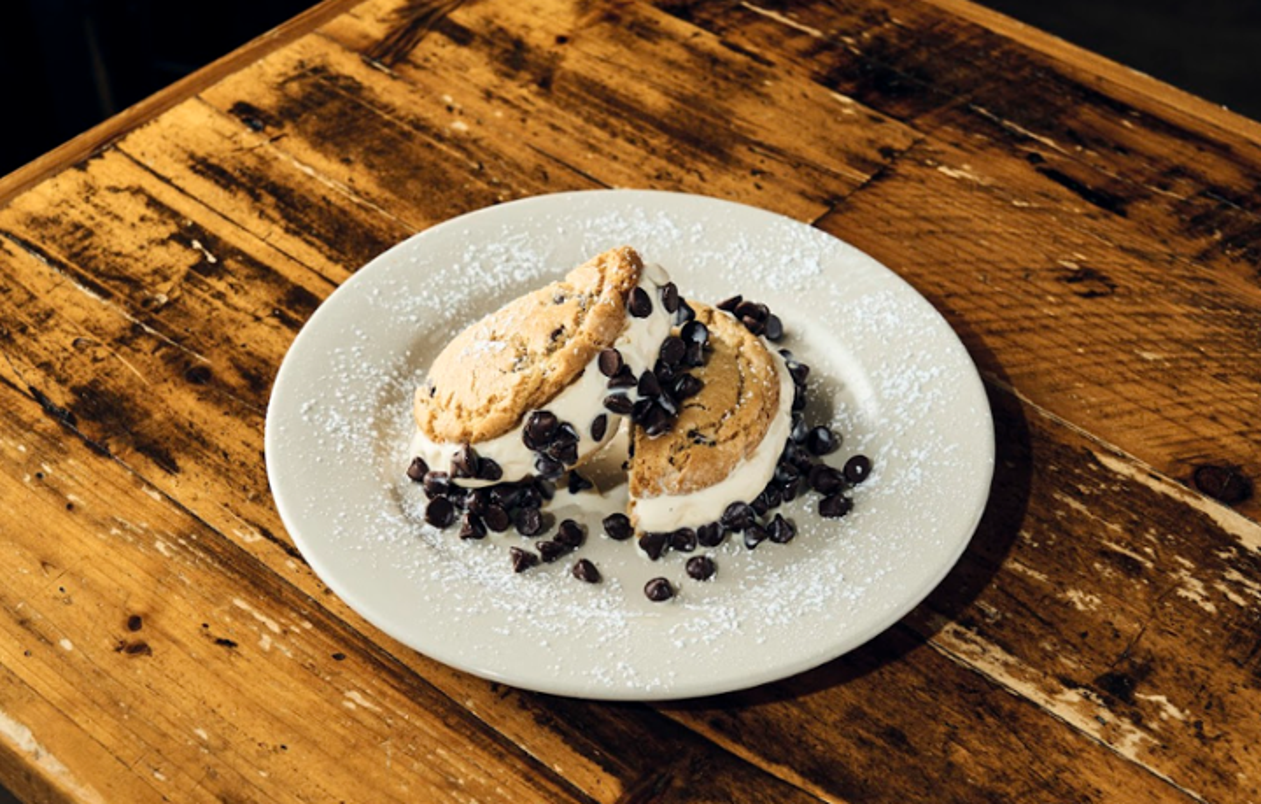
[request] What is the distance between the camera and the round ceramic plate at (613, 617)?
(A) 126.4 centimeters
(B) 67.6 centimeters
[reply] B
[request] i need the depth for the spot at (230, 240)
(A) 84.8 centimeters
(B) 21.9 centimeters
(C) 11.1 centimeters
(D) 43.1 centimeters
[reply] A
[request] What's the range from the camera to the golden brown cookie at (526, 352)?
(A) 42.8 centimeters
(B) 70.6 centimeters
[reply] B
[request] depth from camera for the dessert on plate at (613, 384)
(A) 150.6 centimeters
(B) 69.9 centimeters
(C) 32.4 centimeters
[reply] B
[request] How far is the cookie at (715, 433) from me, looking through this camera?
(A) 130.0 centimeters
(B) 70.5 centimeters
[reply] B
[request] Can you tell how far the spot at (806, 260) is from the camera?
(A) 39.6 centimeters
(B) 19.5 centimeters
(C) 9.6 centimeters
(D) 80.3 centimeters
[reply] D
[request] How far does the cookie at (715, 433) sit from the round ceramic plate at (613, 617)?
(A) 2.8 centimeters
(B) 4.6 centimeters
(C) 7.6 centimeters
[reply] C
[request] So how far away from us is the spot at (825, 402) in this picture?
(A) 76.3 centimeters
(B) 46.4 centimeters
(C) 28.3 centimeters
[reply] A
